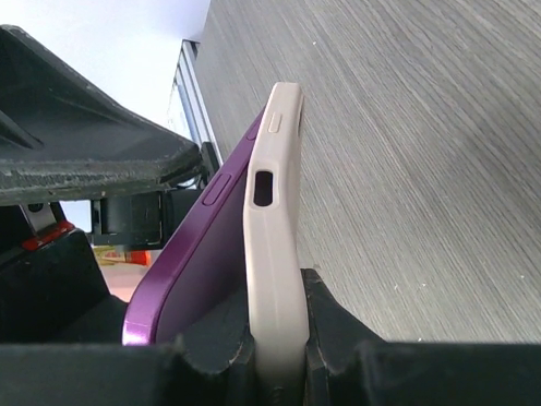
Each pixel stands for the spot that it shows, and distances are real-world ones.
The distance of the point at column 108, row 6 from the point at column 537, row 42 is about 59 cm.
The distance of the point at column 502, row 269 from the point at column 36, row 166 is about 19 cm.
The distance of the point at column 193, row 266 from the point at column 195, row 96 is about 56 cm.
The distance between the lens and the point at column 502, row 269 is 20 cm.
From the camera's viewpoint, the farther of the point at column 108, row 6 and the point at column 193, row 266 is the point at column 108, row 6.
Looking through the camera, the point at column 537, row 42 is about 18 cm away.
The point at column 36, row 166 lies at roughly 10 cm from the camera.
